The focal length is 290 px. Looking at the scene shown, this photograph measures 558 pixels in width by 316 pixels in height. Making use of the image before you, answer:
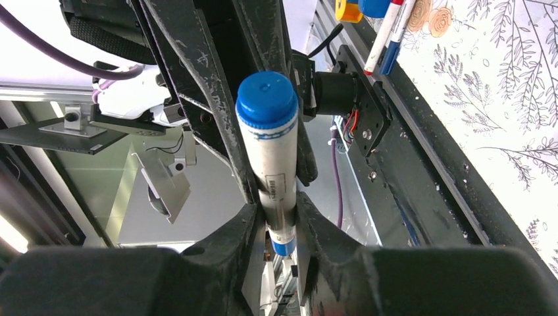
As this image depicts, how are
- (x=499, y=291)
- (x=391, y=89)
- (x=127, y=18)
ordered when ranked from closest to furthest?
(x=499, y=291)
(x=127, y=18)
(x=391, y=89)

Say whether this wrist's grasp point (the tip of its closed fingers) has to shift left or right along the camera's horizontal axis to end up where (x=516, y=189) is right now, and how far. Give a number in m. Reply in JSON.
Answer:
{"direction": "right", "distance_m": 0.167}

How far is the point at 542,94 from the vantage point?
18.4cm

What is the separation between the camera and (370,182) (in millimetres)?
387

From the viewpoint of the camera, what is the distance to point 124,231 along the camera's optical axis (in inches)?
82.72

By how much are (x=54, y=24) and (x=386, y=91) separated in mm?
667

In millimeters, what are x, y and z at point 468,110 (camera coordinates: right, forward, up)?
(158, 239, 43)

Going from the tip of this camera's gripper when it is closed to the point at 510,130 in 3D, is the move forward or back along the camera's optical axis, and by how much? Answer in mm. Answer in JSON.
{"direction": "forward", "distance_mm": 55}

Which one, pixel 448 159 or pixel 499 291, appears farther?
pixel 448 159

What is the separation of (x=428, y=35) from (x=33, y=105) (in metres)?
3.126

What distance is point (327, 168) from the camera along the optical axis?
54.5cm

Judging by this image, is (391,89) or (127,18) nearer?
(127,18)

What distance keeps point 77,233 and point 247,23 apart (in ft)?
13.802

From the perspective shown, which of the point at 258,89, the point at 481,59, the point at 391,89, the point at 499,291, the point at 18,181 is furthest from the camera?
the point at 18,181

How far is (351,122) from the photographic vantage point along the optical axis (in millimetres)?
431

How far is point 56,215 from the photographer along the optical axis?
3.067m

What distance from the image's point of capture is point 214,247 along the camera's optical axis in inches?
3.00

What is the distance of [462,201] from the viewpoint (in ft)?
0.813

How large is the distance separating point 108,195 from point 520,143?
147.14 inches

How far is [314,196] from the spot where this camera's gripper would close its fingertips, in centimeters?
47.4

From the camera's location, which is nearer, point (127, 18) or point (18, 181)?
point (127, 18)

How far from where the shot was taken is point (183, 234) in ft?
7.115

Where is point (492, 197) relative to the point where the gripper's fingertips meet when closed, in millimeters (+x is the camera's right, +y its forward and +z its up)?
(165, 70, -10)

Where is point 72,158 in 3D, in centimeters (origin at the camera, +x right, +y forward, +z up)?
(-213.6, 286.8, 3.0)

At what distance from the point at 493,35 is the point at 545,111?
7.4 centimetres

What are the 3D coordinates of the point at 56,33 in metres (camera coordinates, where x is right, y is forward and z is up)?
(-0.476, 0.594, 0.269)

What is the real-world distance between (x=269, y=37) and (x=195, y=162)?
83.0cm
